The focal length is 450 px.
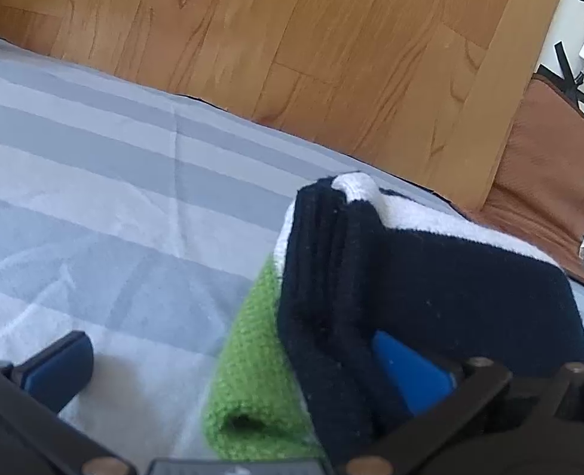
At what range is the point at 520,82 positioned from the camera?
558 millimetres

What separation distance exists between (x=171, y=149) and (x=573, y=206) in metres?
0.709

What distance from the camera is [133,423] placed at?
127 mm

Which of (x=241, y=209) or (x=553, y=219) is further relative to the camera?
(x=553, y=219)

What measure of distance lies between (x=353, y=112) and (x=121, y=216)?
399 mm

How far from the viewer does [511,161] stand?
61.4 cm

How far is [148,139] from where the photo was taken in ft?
1.059

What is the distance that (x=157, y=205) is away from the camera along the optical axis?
0.246m

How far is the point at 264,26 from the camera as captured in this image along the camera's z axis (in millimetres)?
480

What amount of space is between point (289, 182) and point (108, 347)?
0.807 ft

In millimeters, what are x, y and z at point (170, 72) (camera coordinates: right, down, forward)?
(-139, -194, 482)

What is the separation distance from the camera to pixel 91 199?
0.219 meters

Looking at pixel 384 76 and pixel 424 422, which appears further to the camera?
pixel 384 76

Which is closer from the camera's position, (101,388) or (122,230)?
(101,388)

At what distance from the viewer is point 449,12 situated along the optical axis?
50.2cm

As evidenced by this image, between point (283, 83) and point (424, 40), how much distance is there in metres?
0.195

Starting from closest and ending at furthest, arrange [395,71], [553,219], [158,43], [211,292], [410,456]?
[410,456] < [211,292] < [158,43] < [395,71] < [553,219]

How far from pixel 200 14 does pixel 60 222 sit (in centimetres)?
36.6

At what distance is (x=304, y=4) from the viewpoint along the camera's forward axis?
0.474 m

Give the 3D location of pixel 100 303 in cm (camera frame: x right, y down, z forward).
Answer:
(-7.5, 2.6, 16.3)

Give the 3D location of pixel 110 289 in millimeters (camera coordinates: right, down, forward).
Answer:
(-74, 22, 172)

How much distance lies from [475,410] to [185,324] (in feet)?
0.421

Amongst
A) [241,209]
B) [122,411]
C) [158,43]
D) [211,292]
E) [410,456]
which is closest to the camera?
[410,456]
